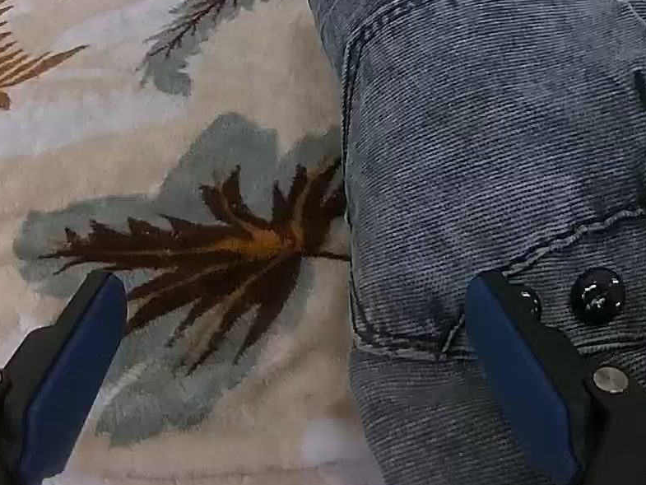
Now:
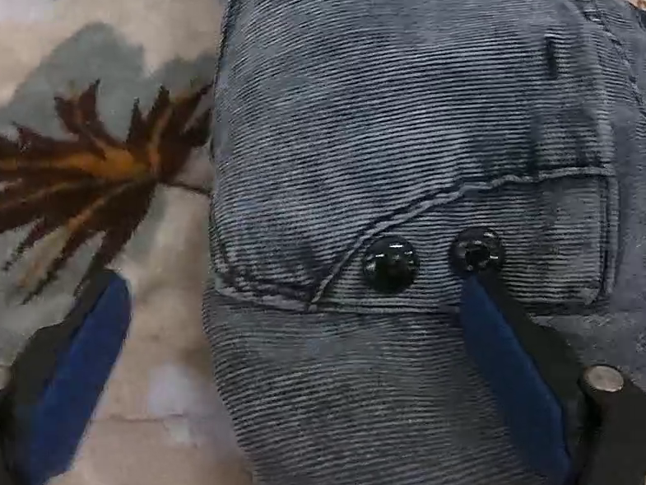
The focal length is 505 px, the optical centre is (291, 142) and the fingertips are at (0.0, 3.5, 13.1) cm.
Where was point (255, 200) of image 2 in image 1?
[385, 264]
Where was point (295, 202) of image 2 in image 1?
[421, 262]
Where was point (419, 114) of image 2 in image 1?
[527, 167]
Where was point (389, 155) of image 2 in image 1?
[502, 209]
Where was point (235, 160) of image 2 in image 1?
[366, 230]
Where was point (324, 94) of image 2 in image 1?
[437, 161]
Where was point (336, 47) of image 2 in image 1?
[443, 115]
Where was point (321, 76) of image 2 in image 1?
[432, 144]
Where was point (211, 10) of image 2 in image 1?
[330, 89]
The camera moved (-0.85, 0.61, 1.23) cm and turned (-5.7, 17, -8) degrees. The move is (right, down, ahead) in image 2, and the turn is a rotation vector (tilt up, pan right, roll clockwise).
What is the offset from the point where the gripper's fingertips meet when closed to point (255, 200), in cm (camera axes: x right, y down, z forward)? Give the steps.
Match in image 1: (385, 264)
Lens distortion: too large to triangulate
Depth by eye ≈ 12.0 cm
Right of the camera = (x − centre x) × depth ÷ focal length = (255 − 291) × 12.0 ÷ 505 = -0.9 cm
Down from the camera = (y − centre y) × depth ÷ focal length = (200 − 142) × 12.0 ÷ 505 = 1.4 cm
Offset = (right, down, depth) − fingertips = (-0.9, 1.4, 12.0) − (0.0, 3.5, 13.1) = (-0.9, -2.1, -1.1) cm
Would the fingertips close on that exact spot? no
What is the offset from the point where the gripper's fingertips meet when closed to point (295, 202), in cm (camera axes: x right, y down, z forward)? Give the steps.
Match in image 1: (421, 262)
Lens distortion: too large to triangulate
Depth by eye ≈ 11.6 cm
Right of the camera = (x − centre x) × depth ÷ focal length = (295 − 291) × 11.6 ÷ 505 = 0.1 cm
Down from the camera = (y − centre y) × depth ÷ focal length = (202 − 142) × 11.6 ÷ 505 = 1.4 cm
Offset = (right, down, depth) − fingertips = (0.1, 1.4, 11.6) − (0.0, 3.5, 13.1) = (0.1, -2.1, -1.5) cm
Would the fingertips close on that exact spot? no
